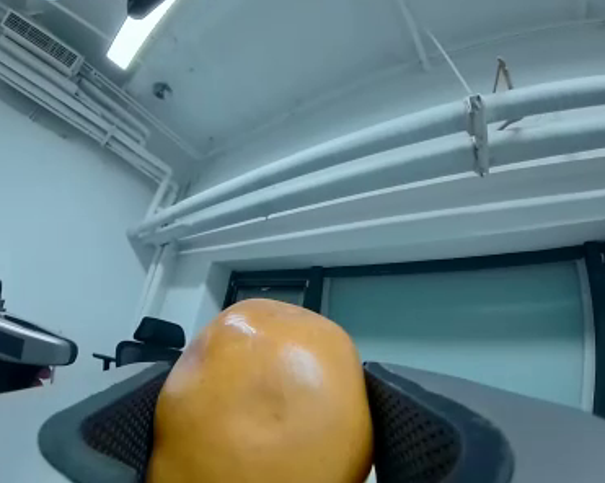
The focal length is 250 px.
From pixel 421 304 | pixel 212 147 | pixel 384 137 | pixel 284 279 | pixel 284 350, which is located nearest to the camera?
pixel 284 350

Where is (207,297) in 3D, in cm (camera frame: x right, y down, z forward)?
(-84.5, 51.1, 207.7)

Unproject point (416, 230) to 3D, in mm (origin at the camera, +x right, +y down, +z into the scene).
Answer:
(609, -57, 1276)

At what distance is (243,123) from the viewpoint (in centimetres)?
245.9

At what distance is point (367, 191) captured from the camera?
4.137ft

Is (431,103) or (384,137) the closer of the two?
(384,137)

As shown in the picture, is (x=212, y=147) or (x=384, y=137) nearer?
(x=384, y=137)

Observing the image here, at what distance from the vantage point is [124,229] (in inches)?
90.88

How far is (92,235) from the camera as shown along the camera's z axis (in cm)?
200.5

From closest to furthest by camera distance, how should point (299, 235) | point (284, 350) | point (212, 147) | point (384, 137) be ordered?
point (284, 350), point (384, 137), point (299, 235), point (212, 147)

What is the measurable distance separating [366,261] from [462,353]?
0.788 metres

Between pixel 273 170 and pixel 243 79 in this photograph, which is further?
pixel 243 79

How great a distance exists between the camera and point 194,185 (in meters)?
2.721

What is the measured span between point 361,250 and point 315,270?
19.17 inches

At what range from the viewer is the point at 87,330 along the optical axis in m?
1.836

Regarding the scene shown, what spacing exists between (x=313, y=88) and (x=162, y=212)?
5.705 ft

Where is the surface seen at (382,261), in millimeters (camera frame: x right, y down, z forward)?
(516, 130, 1572)

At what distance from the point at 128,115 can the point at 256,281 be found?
2.195m

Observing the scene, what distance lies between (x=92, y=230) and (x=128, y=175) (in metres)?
0.770

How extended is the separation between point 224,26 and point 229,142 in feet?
4.272

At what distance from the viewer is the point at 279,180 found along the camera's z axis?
50.28 inches

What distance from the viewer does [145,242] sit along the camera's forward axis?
245.4 centimetres

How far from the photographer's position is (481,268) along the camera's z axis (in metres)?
1.287
